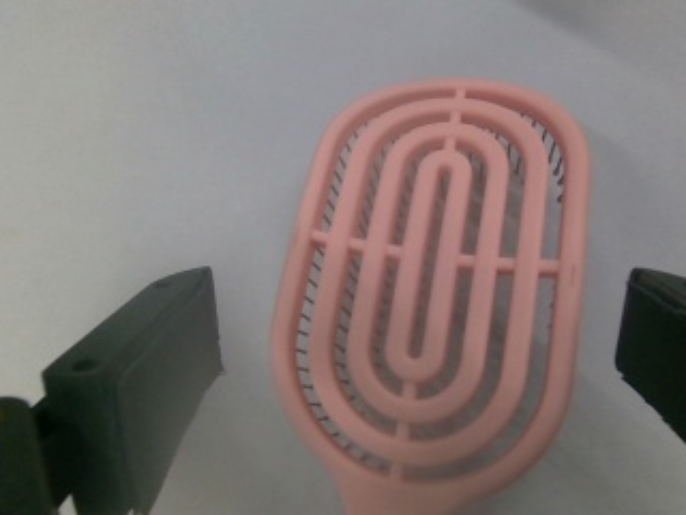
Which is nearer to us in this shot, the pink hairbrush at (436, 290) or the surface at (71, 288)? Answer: the pink hairbrush at (436, 290)
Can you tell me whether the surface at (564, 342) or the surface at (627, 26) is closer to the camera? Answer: the surface at (564, 342)
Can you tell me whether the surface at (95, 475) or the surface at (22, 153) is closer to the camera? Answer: the surface at (95, 475)
